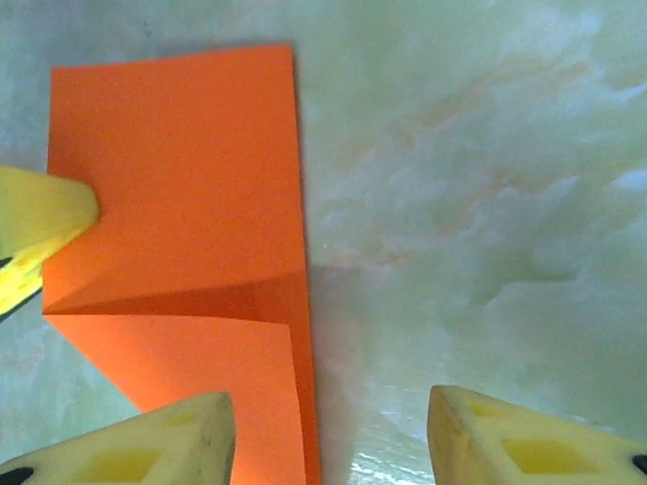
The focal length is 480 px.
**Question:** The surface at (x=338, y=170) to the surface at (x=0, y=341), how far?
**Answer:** 26.5 cm

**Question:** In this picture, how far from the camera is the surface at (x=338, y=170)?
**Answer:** 17.5 cm

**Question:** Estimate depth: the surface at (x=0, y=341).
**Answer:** 30.5 cm

